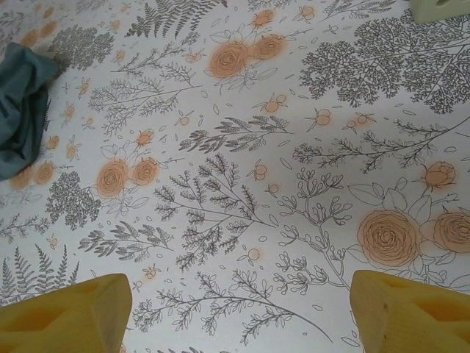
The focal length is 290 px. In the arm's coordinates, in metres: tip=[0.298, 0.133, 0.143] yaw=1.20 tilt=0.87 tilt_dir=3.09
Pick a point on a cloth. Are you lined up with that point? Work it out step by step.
Cloth: pixel (25, 70)
Spot straight below the gripper: (302, 285)
Offset right in the image: about -0.304 m
Offset up in the image: about 0.252 m
Image right, in the arm's axes = (cos(yaw), sin(yaw)) = (cos(1.20), sin(1.20)) = (0.362, 0.932)
Image up, in the arm's axes = (-sin(yaw), cos(yaw)) = (-0.932, 0.362)
Move = offset right * image right + offset up * image up = -0.304 * (0.362, 0.932) + 0.252 * (-0.932, 0.362) = (-0.345, -0.192) m
New position = tip + move = (0.298, 0.133) + (-0.345, -0.192) = (-0.047, -0.059) m
Distance to move = sqrt((-0.345)^2 + (-0.192)^2) = 0.395 m
Lined up (within 0.02 m)? 0.395 >= 0.02, so no
